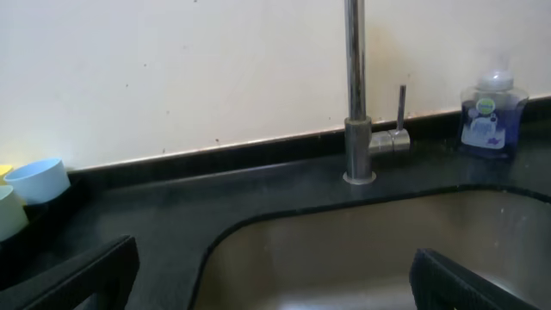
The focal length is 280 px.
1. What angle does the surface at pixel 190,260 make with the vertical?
90°.
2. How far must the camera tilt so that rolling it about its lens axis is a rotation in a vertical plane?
27°.
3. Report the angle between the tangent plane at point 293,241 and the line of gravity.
8°.
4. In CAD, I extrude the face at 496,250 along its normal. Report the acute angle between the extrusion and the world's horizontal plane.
19°.
